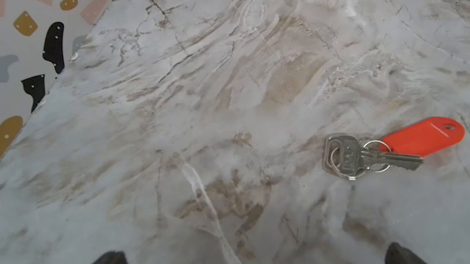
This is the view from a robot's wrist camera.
What is the lateral distance, with direction, from the gripper tips to the red-tagged key at (433, 135), in mm?

right 105

How far ahead along the tool axis is the red-tagged key at (433, 135) from the TCP, in mm? Just the number.

75

